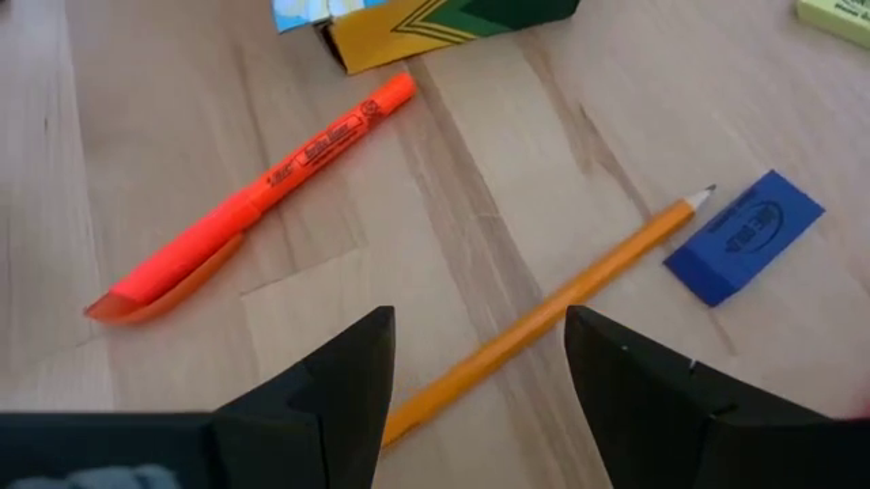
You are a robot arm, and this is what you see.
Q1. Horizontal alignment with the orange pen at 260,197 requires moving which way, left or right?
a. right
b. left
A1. b.

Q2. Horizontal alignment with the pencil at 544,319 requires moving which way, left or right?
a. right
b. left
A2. a.

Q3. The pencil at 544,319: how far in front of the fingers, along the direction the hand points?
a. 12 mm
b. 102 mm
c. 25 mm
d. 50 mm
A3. c.

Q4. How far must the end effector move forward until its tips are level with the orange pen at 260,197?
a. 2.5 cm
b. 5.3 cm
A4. b.

